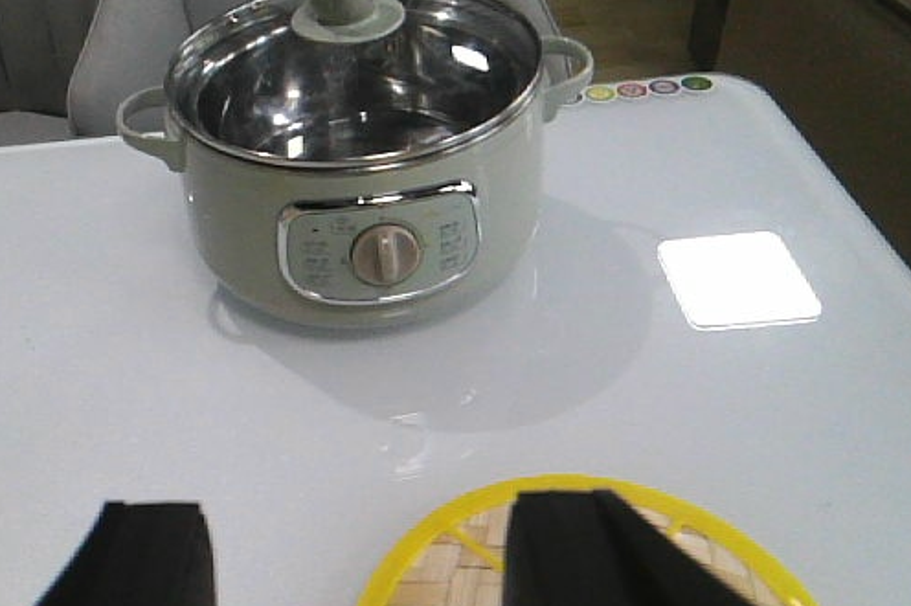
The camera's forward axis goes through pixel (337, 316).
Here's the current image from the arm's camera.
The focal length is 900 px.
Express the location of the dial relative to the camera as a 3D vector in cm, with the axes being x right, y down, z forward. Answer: (2.8, -3.8, 51.6)
